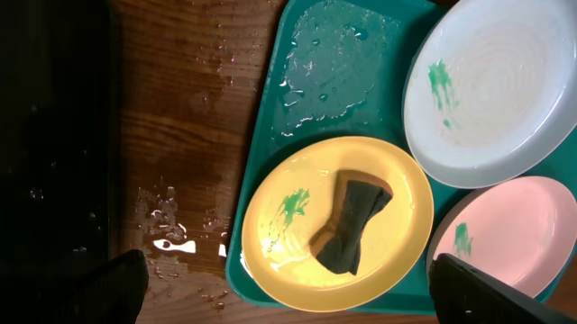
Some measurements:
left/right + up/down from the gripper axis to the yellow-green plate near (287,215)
0.002 m to the left; 0.095 m down.

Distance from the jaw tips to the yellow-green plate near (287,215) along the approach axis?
0.157 m.

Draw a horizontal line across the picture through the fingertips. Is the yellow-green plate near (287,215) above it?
Yes.

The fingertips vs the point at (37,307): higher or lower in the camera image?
Higher.

